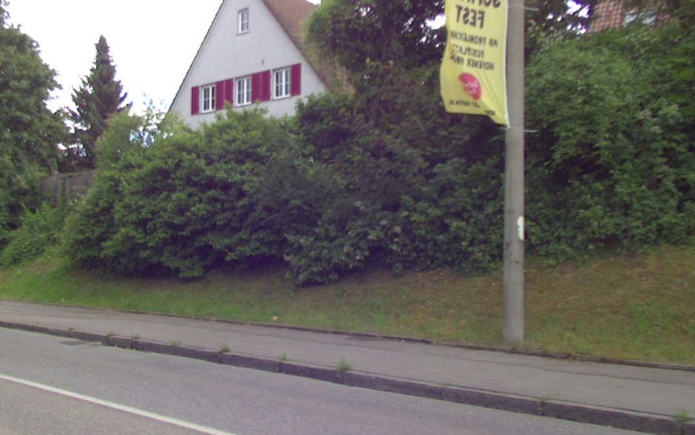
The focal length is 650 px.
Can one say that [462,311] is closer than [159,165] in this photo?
Yes

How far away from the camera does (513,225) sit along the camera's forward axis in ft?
39.5

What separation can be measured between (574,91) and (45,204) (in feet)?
69.7

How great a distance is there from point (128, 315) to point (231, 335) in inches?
173

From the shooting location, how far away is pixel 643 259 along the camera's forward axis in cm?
1099

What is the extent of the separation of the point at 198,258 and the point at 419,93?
6.51 m

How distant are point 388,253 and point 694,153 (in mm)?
5540

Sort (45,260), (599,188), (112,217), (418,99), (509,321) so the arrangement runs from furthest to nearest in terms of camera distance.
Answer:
1. (45,260)
2. (112,217)
3. (418,99)
4. (599,188)
5. (509,321)

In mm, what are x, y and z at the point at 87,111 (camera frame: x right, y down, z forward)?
(-14242, -5636, 34141)

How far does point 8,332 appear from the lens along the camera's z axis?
41.7 feet

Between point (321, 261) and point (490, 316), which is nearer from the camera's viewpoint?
point (490, 316)

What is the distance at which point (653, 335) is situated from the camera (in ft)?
30.6

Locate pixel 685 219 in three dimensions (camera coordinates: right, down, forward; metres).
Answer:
(5.36, 0.04, 11.16)

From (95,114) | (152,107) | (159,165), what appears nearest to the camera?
(159,165)

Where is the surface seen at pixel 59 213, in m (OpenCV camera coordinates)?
(-11.20, -0.14, 24.00)

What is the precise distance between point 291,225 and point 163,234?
3.23 meters

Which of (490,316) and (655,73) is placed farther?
(655,73)

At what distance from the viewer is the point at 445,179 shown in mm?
12163

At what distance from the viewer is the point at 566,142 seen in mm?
11064

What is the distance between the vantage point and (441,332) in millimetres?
10399

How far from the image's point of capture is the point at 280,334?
37.9 ft

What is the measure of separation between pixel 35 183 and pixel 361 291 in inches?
701

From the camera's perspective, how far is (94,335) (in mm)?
11294
